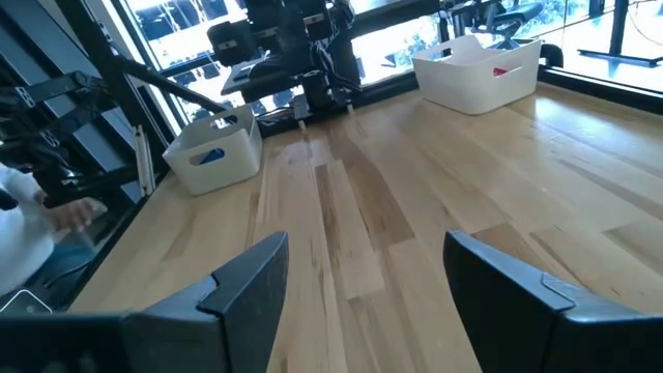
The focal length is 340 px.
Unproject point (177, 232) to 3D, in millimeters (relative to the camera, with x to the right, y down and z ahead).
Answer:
(-228, 64, 471)

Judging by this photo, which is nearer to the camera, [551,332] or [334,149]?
[551,332]

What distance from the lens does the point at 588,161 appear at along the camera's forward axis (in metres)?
0.348

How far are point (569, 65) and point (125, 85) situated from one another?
0.802m

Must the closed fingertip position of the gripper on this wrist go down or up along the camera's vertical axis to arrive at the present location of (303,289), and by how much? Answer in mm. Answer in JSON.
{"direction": "down", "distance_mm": 76}

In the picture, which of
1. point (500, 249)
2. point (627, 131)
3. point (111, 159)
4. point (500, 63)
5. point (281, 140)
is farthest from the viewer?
point (111, 159)

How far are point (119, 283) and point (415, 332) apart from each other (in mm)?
357

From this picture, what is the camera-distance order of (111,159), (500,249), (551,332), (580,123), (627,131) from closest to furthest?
(551,332), (500,249), (627,131), (580,123), (111,159)

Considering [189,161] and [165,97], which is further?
[165,97]

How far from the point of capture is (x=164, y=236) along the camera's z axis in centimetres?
46.9

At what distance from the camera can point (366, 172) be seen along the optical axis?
0.462 meters

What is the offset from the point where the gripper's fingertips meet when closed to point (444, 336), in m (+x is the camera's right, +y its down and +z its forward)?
(0.064, 0.086, 0.125)

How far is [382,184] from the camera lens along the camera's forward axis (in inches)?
16.64

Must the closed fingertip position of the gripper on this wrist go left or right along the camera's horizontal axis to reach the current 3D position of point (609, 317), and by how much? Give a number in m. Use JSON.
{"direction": "right", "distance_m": 0.034}

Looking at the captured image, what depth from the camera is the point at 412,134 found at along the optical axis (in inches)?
20.56

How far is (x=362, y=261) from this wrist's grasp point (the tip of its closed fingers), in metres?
0.214

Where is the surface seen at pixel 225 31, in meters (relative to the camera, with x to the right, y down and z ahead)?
(-0.173, -0.237, 0.505)

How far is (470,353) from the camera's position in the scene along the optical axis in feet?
0.720

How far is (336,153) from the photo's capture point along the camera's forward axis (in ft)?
1.797

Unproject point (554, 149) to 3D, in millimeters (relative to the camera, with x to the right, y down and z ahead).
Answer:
(248, -44, 382)

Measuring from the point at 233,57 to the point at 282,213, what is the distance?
27.3cm

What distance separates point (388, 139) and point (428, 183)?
0.520 ft

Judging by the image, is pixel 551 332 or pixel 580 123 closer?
pixel 551 332

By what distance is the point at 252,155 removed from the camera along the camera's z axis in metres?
0.554

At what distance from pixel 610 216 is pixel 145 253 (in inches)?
20.46

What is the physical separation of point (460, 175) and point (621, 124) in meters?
0.196

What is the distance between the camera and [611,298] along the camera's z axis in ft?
0.734
